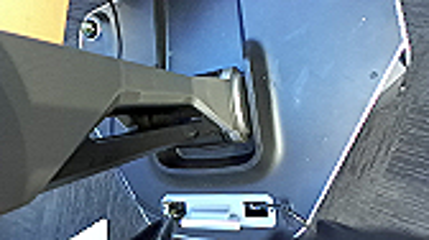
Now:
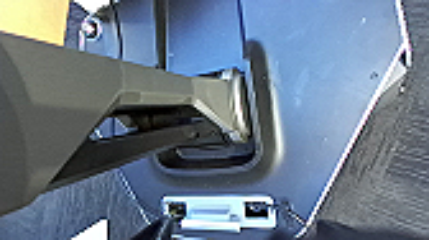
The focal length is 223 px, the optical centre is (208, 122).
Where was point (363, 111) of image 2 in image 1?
[363, 109]
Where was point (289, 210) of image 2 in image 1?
[289, 210]
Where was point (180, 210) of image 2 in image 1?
[179, 210]
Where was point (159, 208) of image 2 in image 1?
[159, 207]
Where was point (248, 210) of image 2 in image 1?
[248, 210]
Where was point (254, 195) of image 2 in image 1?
[253, 194]
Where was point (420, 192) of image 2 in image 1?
[421, 192]
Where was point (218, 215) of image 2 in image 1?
[218, 215]
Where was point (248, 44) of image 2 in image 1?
[248, 44]
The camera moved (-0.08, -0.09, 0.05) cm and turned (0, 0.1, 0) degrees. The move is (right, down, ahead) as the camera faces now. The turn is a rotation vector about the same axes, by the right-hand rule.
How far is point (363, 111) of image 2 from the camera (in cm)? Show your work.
Match in image 1: (363, 109)
Lens distortion: small
Without the rotation = (363, 109) rotated by (0, -0.1, 0) degrees = (362, 109)
Disparity in y = 109 - 111 = -2 px, too small to triangulate
Estimated depth: about 33.2 cm
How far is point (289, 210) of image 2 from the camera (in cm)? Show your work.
Match in image 1: (289, 210)
Lens distortion: small
Without the rotation = (289, 210) rotated by (0, -0.1, 0) degrees = (289, 210)
Disparity in x = 289 - 289 = 0 px, too small to triangulate
Estimated depth: about 36.9 cm
